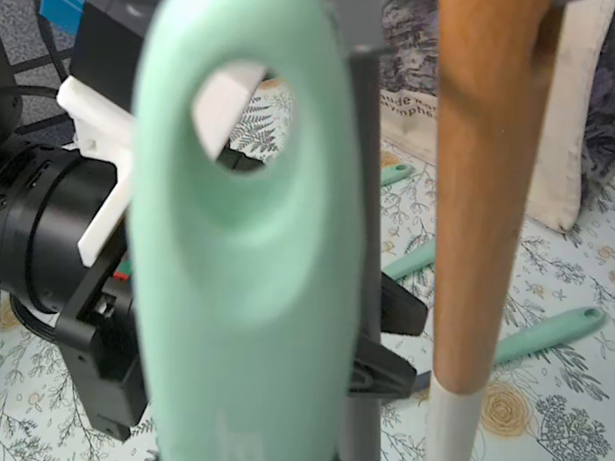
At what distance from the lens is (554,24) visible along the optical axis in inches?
4.29

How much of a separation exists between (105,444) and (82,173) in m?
0.325

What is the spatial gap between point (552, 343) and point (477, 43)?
0.446 metres

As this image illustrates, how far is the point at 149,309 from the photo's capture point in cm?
5.9

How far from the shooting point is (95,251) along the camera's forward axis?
19.8cm

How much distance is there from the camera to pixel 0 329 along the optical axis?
0.552 meters

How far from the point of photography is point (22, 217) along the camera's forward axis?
0.689 ft

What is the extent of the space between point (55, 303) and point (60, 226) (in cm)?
2.8

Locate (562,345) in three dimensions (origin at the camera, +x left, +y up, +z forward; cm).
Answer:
(-19.8, -7.9, 51.7)

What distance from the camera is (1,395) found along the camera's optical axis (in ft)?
1.673

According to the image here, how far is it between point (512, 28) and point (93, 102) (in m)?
0.105

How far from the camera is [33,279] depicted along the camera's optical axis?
0.216 m

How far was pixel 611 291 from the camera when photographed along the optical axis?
1.794 ft

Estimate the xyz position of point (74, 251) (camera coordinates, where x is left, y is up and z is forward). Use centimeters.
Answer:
(8.3, -0.7, 20.6)

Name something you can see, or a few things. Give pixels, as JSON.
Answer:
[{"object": "mint-handled spatula", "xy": [242, 228]}, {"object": "wooden-handled utensil", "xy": [494, 99]}]
